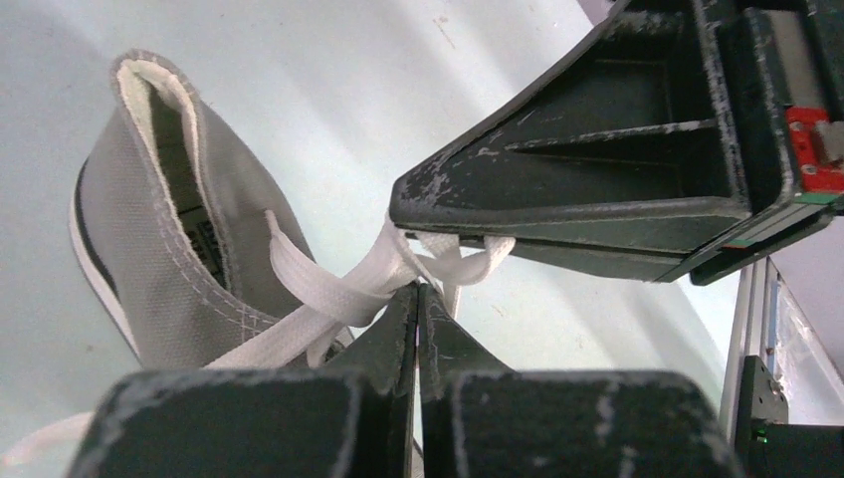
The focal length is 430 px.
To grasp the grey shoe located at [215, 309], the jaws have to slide left.
